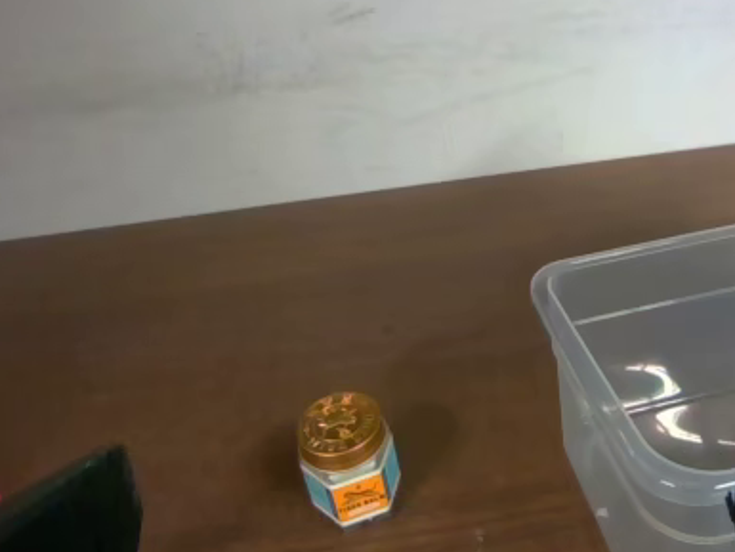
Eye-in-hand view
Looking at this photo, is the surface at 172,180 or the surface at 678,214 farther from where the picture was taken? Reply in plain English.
Checking the surface at 172,180 against the surface at 678,214, the farther from the camera turns out to be the surface at 172,180.

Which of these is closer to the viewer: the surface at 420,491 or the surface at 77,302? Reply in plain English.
Of the surface at 420,491 and the surface at 77,302, the camera is closer to the surface at 420,491.

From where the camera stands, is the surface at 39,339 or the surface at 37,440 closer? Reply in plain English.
Of the surface at 37,440 and the surface at 39,339, the one nearer the lens is the surface at 37,440.

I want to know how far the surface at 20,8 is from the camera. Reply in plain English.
Seen from the camera, the surface at 20,8 lies at a depth of 564 mm.

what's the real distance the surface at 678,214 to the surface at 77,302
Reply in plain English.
The distance of the surface at 678,214 from the surface at 77,302 is about 500 mm.

